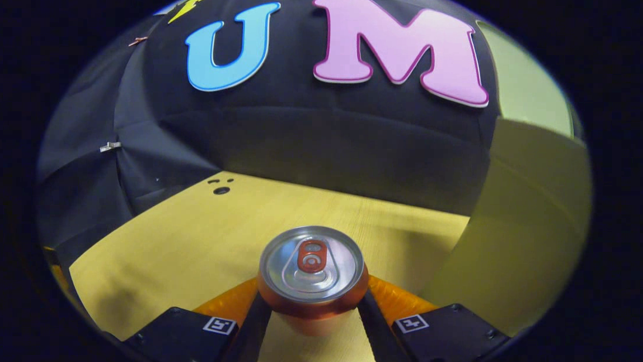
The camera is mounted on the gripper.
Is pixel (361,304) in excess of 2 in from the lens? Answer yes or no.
yes
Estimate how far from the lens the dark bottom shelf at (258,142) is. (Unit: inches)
not visible
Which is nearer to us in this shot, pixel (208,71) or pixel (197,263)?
pixel (197,263)
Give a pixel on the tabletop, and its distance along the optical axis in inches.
(183,243), 11.7 in
